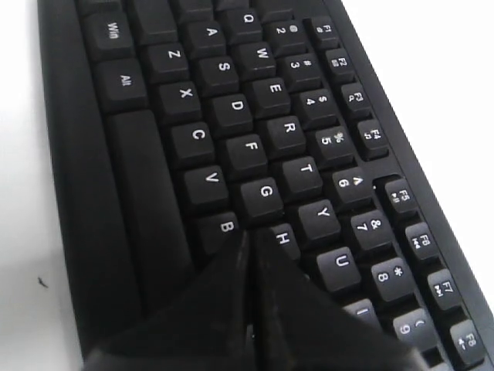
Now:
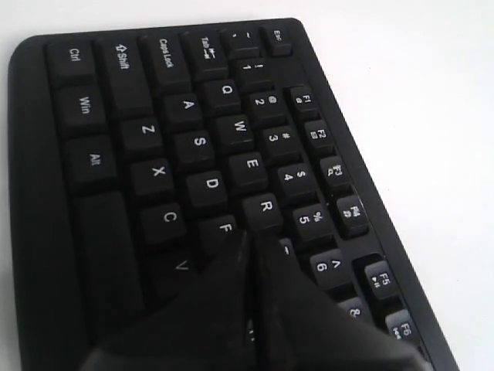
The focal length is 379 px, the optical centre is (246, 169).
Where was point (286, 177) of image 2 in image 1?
[308, 101]
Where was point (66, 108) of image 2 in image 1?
[96, 33]
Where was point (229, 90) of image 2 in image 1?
[251, 18]
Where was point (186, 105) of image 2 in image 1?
[209, 32]
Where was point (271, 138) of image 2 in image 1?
[293, 65]
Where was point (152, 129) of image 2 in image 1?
[178, 54]
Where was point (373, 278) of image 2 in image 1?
[393, 194]
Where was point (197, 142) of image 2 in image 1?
[222, 67]
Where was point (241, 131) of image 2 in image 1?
[264, 58]
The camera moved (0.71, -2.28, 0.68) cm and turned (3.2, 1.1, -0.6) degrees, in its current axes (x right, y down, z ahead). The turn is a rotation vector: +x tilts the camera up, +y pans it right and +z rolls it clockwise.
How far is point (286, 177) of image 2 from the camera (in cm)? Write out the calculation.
Same point in image 1: (308, 101)
Lens distortion: small
With the camera's turn undone = (308, 101) rotated by (-3.2, -1.1, 0.6) degrees = (301, 123)
Disparity in y = 123 - 177 = -54 px
Pixels from centre = 123 - 169 = -46 px
Depth = (focal length * move down - pixels from centre * move ahead) / disparity = (379 * (-2.28) - (-46) * 0.68) / (-54) = (-864.12 - (-31.28)) / (-54) = -832.84 / (-54) = 15.4 cm
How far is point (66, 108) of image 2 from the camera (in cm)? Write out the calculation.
Same point in image 1: (96, 33)
Lens distortion: small
With the camera's turn undone = (96, 33) rotated by (-3.2, -1.1, 0.6) degrees = (92, 54)
Disparity in y = 54 - 108 = -54 px
Pixels from centre = 54 - 169 = -115 px
Depth = (focal length * move down - pixels from centre * move ahead) / disparity = (379 * (-2.28) - (-115) * 0.68) / (-54) = (-864.12 - (-78.2)) / (-54) = -785.92 / (-54) = 14.6 cm
